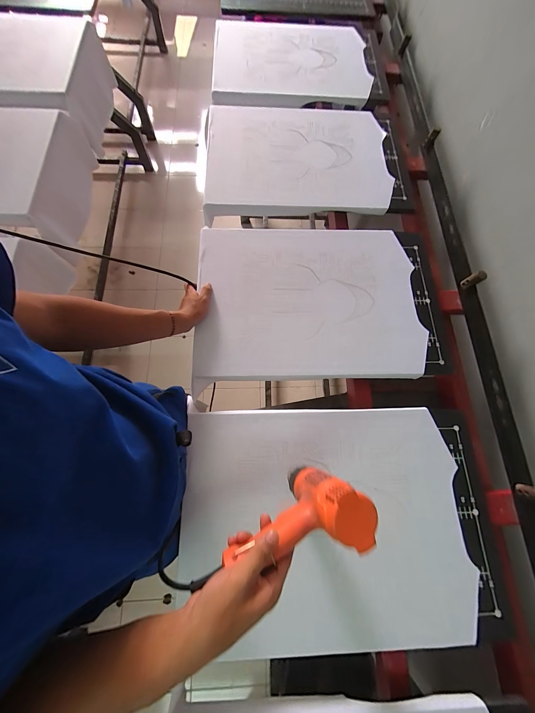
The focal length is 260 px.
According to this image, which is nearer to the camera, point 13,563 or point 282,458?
point 13,563

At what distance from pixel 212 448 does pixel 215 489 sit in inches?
3.00

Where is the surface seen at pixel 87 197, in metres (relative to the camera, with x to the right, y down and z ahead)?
(-0.691, -0.610, 0.999)

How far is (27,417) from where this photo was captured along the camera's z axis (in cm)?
21.0

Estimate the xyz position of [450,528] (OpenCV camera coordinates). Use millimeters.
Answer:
(349, 330, 498)

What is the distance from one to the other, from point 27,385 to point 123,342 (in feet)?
0.99

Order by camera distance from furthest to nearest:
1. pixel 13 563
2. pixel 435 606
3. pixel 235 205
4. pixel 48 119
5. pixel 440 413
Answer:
pixel 48 119 → pixel 235 205 → pixel 440 413 → pixel 435 606 → pixel 13 563

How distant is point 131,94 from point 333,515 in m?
2.85

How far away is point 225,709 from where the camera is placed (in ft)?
1.44

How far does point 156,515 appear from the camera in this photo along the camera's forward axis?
13.37 inches

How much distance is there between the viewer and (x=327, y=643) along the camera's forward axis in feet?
1.45

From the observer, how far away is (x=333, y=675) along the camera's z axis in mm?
553

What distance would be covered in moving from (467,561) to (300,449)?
36.3 centimetres

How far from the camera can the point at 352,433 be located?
541 millimetres

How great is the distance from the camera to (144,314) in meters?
0.50

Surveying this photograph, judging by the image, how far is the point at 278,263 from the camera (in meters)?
0.67

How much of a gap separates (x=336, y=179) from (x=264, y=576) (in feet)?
3.12

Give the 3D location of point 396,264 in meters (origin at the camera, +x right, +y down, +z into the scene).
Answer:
(0.343, -0.246, 0.696)

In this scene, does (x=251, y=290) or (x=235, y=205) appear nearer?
(x=251, y=290)

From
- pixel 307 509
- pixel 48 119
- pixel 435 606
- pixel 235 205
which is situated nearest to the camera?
pixel 307 509

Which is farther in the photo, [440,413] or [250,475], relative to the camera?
[440,413]

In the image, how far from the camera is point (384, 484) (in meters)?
0.52

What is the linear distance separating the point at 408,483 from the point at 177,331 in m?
0.58
